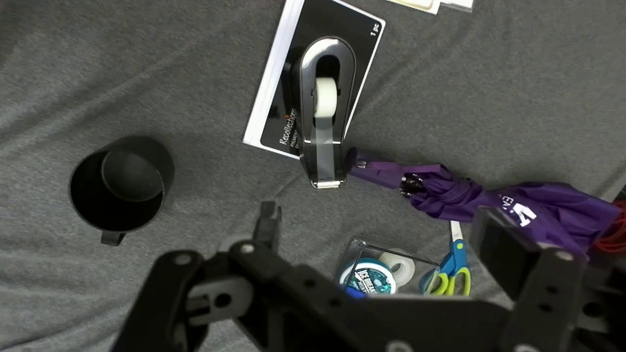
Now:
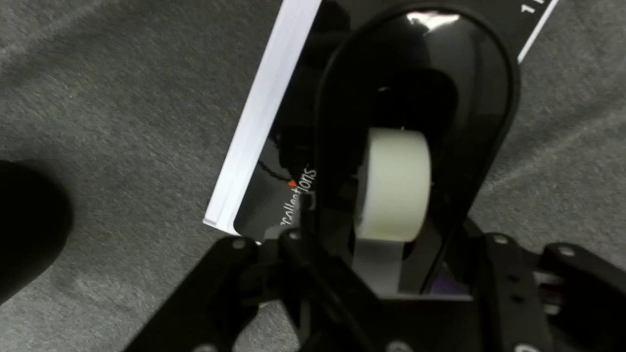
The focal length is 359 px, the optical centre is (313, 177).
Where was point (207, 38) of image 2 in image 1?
[234, 58]
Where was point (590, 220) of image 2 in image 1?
[416, 113]
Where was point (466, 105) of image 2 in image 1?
[351, 64]
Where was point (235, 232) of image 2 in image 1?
[261, 151]
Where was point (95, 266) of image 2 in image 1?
[185, 191]
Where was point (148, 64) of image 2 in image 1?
[206, 75]
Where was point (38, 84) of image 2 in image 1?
[149, 94]
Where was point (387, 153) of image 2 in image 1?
[329, 85]
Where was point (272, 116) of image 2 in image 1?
[272, 88]
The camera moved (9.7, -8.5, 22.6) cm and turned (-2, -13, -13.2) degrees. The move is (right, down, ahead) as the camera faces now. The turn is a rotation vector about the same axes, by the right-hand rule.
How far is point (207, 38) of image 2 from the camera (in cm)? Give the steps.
In image 1: (234, 58)
Lens distortion: small
Without the rotation = (234, 58) rotated by (2, 13, 13.2) degrees = (346, 40)
Shift in x = 346 - 207 = 139 px
Pixels from centre = 346 - 313 = 33 px
Depth = (focal length * move right - pixels from centre * move ahead) / shift = (359 * 9.7 - 33 * 22.6) / 139 = (3482.3 - 745.8) / 139 = 2736.5 / 139 = 19.7 cm
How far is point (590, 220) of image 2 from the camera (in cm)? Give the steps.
In image 1: (416, 113)
Lens distortion: small
Without the rotation = (416, 113) rotated by (2, 13, 13.2) degrees = (528, 131)
Shift in y = 131 - 220 = -89 px
Pixels from centre = 131 - 177 = -46 px
Depth = (focal length * move down - pixels from centre * move ahead) / shift = (359 * (-8.5) - (-46) * 22.6) / (-89) = (-3051.5 - (-1039.6)) / (-89) = -2011.9 / (-89) = 22.6 cm
